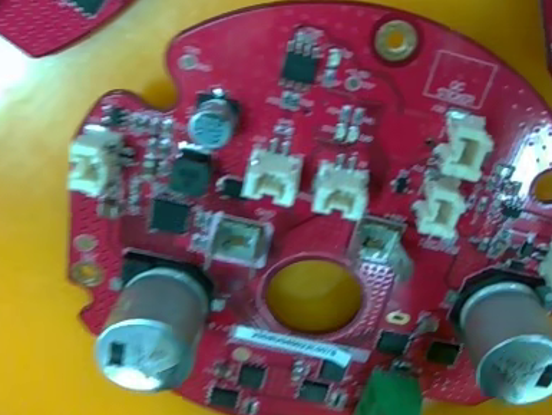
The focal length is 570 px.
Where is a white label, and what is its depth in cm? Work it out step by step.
Position in the image: (336, 353)
Edge pixels: (232, 332), (357, 359)
Apparent span = √((357 − 232)² + (359 − 332)²) = 128 px
Real span ≈ 2.6 cm
Distance = focal length × real span / apparent span = 570 × 2.6 / 128 = 11.6 cm
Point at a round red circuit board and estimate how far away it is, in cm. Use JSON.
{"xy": [400, 121], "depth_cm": 8.9}
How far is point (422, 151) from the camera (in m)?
0.09
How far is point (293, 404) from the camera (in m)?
0.12
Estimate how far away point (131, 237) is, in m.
0.10
